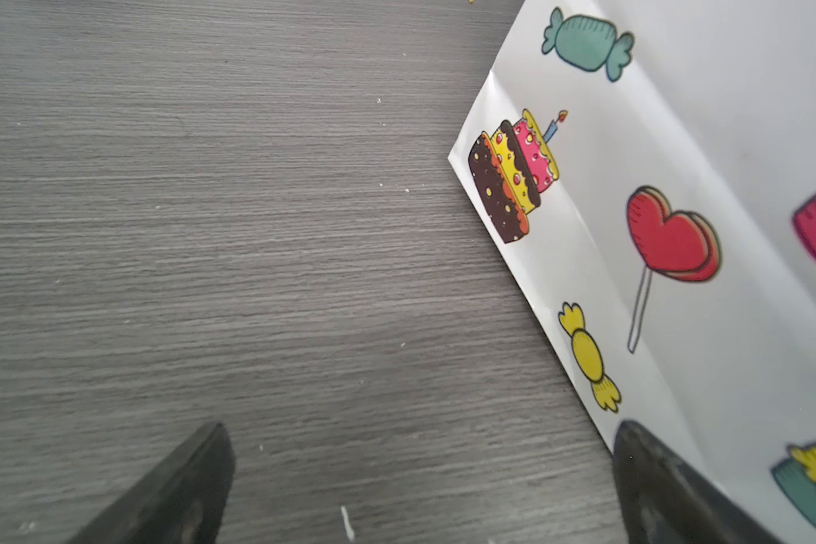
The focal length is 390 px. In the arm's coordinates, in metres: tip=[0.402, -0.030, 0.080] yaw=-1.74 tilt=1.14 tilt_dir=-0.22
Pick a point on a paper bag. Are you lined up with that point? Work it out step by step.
Paper bag: pixel (753, 130)
Going straight down, the gripper lands at: (389, 490)
Error right in the picture ≈ 0.066 m
Error up in the picture ≈ 0.048 m
Picture right, in the arm's axes = (cos(yaw), sin(yaw)) = (cos(-1.74), sin(-1.74)) = (-0.168, -0.986)
Picture up, in the arm's axes = (-sin(yaw), cos(yaw)) = (0.986, -0.168)
Move = error right × picture right + error up × picture up = 0.066 × (-0.168, -0.986) + 0.048 × (0.986, -0.168) = (0.036, -0.073) m
Target = tip + move = (0.402, -0.030) + (0.036, -0.073) = (0.438, -0.103) m
Length of the move = √(0.036² + (-0.073)²) = 0.081 m
Lined up (within 0.02 m)? 0.081 ≥ 0.02, so no
